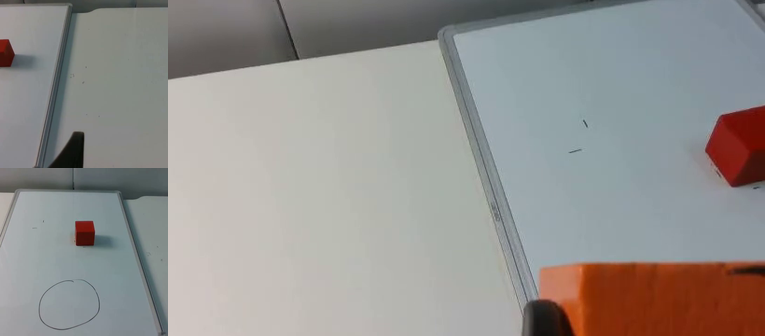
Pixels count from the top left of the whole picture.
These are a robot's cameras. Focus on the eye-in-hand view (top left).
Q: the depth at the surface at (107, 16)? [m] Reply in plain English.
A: The surface at (107, 16) sits 0.702 m from the camera.
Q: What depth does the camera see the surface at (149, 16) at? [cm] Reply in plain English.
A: The z-distance from the camera to the surface at (149, 16) is 68.5 cm.
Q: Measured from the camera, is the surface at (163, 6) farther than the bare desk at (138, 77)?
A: yes
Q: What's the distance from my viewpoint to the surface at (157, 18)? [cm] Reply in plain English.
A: In camera coordinates, the surface at (157, 18) has a depth of 67.5 cm.
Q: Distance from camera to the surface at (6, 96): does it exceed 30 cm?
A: yes
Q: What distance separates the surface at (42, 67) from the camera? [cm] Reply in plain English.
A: The distance from the camera to the surface at (42, 67) is 55.0 cm.
